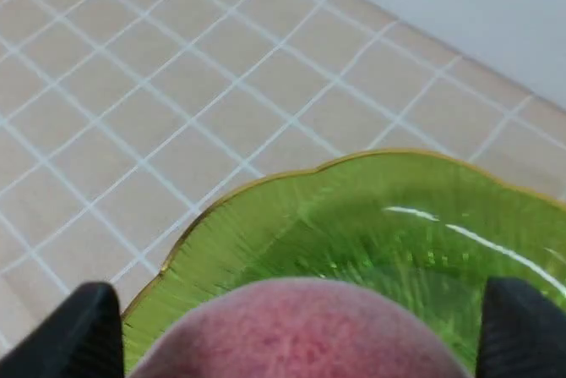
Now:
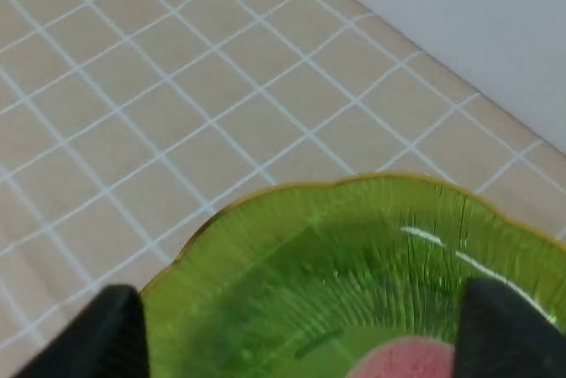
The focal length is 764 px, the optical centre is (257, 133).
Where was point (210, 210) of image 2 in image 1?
[196, 212]
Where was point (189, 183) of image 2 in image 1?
[172, 188]
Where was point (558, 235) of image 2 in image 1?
[563, 195]
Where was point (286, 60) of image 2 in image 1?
[261, 48]
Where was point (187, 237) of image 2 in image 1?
[171, 244]
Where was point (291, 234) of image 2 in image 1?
[281, 227]
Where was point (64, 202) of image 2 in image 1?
[47, 222]
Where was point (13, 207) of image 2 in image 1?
out of view
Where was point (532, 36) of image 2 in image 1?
out of view
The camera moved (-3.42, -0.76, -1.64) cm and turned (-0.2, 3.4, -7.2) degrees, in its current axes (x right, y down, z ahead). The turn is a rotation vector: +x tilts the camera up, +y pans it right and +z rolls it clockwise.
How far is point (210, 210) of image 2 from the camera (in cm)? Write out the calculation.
In image 1: (196, 212)
Lens distortion: small
Corrected for the turn = (196, 212) rotated by (0.2, -3.4, 7.2) degrees = (141, 199)
Disparity in x = 141 - 210 = -69 px
Pixels from centre = 141 - 257 = -116 px
Depth = (focal length * move right - pixels from centre * move ahead) / disparity = (764 * (-3.42) - (-116) * (-1.64)) / (-69) = (-2612.88 - 190.24) / (-69) = -2803.12 / (-69) = 40.6 cm
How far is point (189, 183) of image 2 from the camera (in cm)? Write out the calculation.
In image 1: (172, 188)
Lens distortion: small
Corrected for the turn = (172, 188) rotated by (0.2, -3.4, 7.2) degrees = (120, 172)
Disparity in x = 120 - 189 = -69 px
Pixels from centre = 120 - 257 = -137 px
Depth = (focal length * move right - pixels from centre * move ahead) / disparity = (764 * (-3.42) - (-137) * (-1.64)) / (-69) = (-2612.88 - 224.68) / (-69) = -2837.56 / (-69) = 41.1 cm
